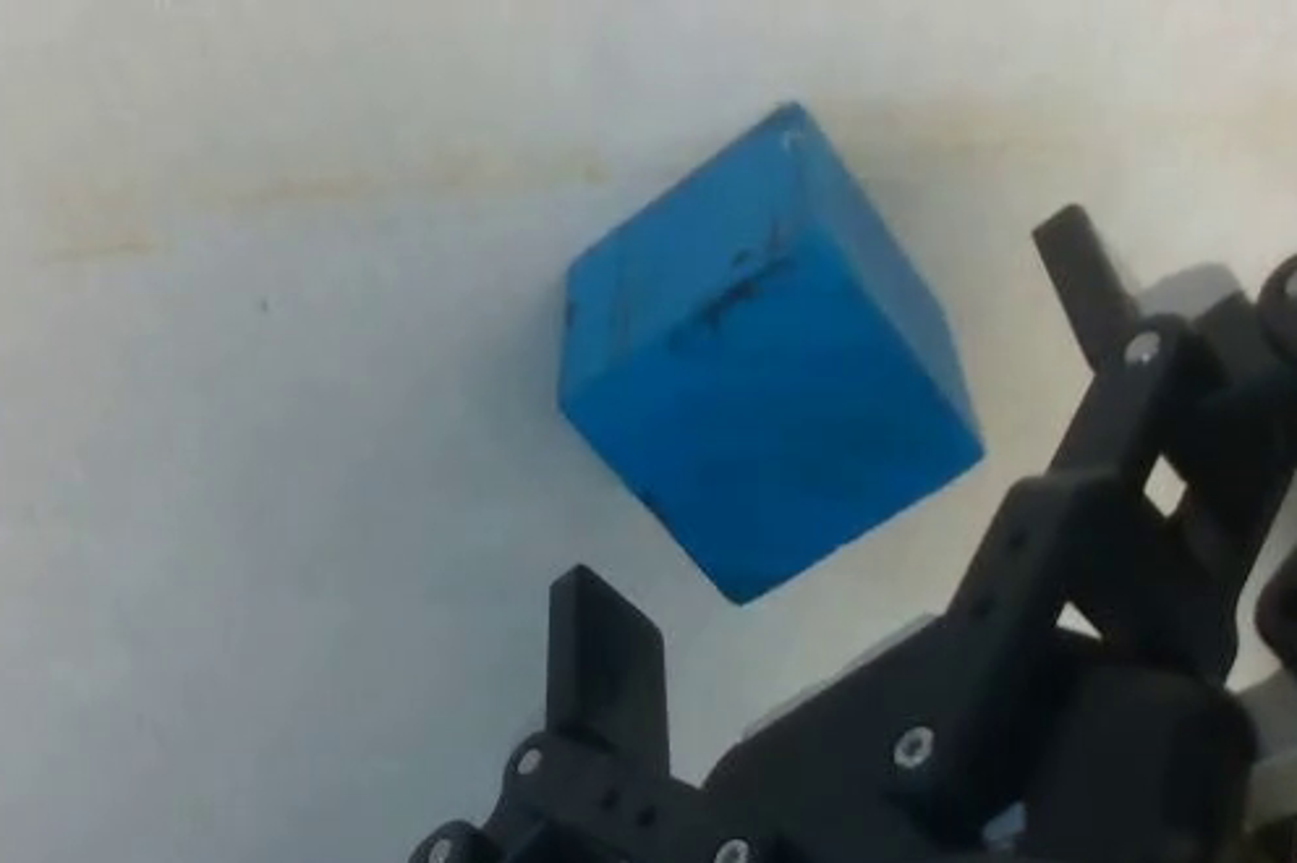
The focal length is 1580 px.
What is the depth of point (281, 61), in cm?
26.0
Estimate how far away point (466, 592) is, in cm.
32.7
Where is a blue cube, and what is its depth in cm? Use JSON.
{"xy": [764, 390], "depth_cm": 23.7}
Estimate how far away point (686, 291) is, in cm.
23.5
